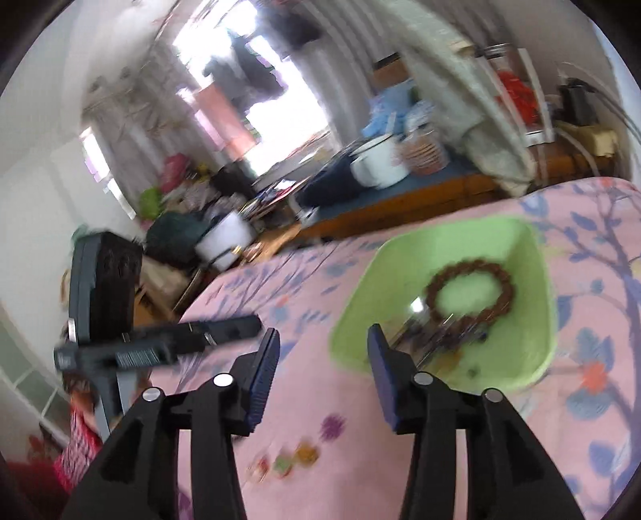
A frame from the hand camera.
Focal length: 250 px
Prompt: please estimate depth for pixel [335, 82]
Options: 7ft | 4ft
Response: 4ft

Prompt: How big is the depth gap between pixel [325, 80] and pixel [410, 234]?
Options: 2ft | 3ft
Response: 3ft

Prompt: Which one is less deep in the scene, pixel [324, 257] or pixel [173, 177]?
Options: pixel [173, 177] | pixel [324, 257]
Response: pixel [324, 257]

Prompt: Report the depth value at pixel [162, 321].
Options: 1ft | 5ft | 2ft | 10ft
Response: 5ft

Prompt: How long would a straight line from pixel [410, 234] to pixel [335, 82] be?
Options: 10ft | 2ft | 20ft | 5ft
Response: 5ft

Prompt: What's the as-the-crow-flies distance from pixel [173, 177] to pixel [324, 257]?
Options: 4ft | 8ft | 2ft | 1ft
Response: 8ft

